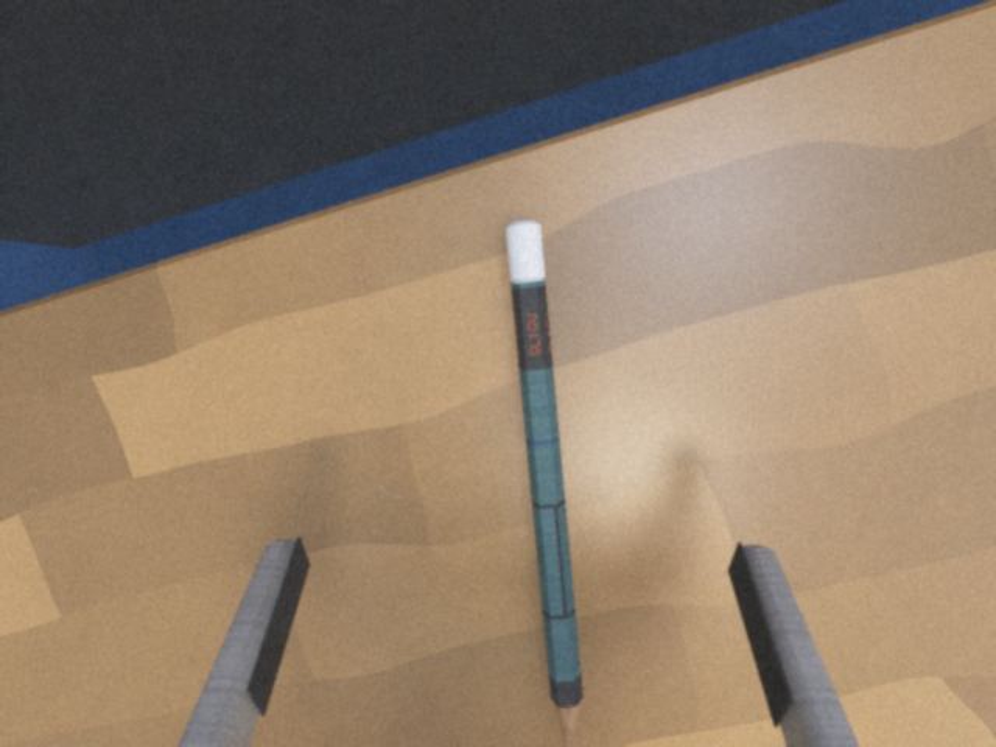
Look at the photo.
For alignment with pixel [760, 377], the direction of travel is right.
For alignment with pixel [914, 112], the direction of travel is right.
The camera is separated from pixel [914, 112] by 14.6 cm.
